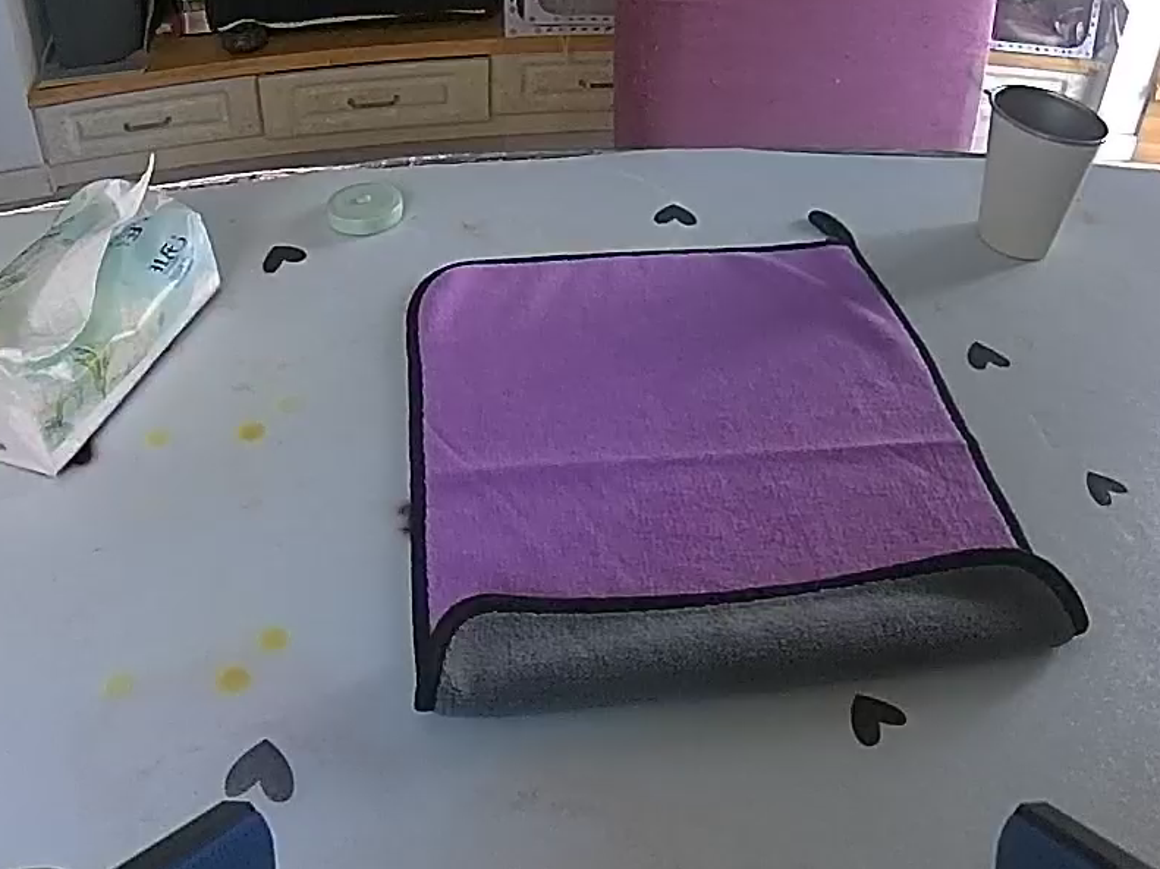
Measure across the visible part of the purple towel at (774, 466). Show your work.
Actual size ≈ 29.2 cm
Edge pixels: (414, 491), (977, 452)
Size in pixels = √((977 - 414)² + (491 - 452)²) = 564 px
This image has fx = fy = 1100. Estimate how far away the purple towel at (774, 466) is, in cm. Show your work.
Distance from the camera = focal length · actual size / size in pixels = 1100 · 29.2 / 564 = 57.0 cm
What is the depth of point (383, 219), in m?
0.668
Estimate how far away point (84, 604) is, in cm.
46.2
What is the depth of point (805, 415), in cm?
57.1
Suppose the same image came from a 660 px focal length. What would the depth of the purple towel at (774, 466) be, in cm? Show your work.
Distance from the camera = focal length · actual size / size in pixels = 660 · 29.2 / 564 = 34.2 cm
